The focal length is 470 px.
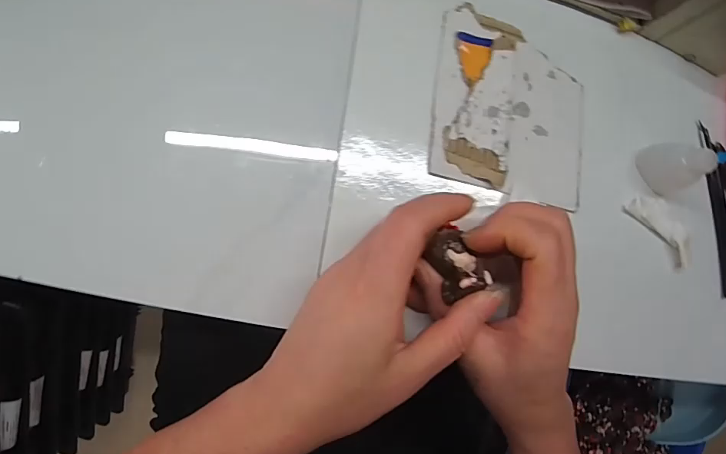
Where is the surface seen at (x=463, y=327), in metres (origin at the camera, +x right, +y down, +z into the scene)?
(0.048, 0.046, 0.217)

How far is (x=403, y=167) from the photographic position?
0.282 m

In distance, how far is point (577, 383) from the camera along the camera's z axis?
65.7 cm

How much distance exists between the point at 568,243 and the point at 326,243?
13.6 cm

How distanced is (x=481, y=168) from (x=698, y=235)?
200 millimetres

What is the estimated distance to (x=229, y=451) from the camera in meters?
0.214

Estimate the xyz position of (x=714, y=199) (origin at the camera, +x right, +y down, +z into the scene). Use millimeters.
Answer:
(290, -33, 308)

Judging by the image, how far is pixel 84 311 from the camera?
66.7cm

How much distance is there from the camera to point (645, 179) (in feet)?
0.975

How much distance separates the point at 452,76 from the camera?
11.18 inches

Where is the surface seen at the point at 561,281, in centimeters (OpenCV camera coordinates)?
(9.6, 2.4, 21.3)

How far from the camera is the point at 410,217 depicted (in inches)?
8.33

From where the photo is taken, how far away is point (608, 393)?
2.154 ft

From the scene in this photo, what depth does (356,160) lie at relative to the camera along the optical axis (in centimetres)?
27.9
